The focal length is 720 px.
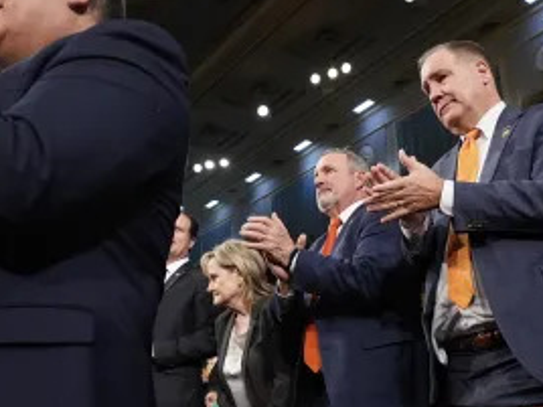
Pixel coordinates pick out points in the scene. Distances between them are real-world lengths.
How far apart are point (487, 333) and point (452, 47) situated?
2.66ft

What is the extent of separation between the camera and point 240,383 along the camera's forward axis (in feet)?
9.96

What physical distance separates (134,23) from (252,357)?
7.05ft

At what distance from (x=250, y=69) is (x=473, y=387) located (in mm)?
8857

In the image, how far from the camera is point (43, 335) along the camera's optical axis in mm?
713

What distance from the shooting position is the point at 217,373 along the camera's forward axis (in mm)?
3213

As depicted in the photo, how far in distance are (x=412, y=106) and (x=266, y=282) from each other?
7.57 metres

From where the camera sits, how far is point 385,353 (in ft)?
7.22

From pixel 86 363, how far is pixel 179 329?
2547 mm

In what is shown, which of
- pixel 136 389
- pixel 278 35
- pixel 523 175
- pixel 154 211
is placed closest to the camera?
pixel 136 389

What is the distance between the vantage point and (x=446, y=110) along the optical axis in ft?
6.38

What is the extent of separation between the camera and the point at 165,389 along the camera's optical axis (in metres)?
3.08

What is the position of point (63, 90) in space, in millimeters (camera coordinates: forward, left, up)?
(819, 226, 122)

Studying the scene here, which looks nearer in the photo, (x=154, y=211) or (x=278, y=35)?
(x=154, y=211)

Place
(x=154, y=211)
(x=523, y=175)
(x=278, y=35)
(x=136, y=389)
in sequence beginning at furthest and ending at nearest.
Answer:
(x=278, y=35)
(x=523, y=175)
(x=154, y=211)
(x=136, y=389)

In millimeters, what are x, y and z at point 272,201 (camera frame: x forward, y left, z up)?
(12975, -42, 12)

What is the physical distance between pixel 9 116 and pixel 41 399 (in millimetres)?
292

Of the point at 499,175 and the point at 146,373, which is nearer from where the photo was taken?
the point at 146,373

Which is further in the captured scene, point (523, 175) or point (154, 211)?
point (523, 175)

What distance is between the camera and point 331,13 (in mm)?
9074

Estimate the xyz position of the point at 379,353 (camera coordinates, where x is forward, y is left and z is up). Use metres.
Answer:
(2.20, -0.34, -0.47)

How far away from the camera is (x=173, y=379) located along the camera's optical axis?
3111 mm

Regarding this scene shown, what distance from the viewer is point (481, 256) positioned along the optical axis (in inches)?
62.8
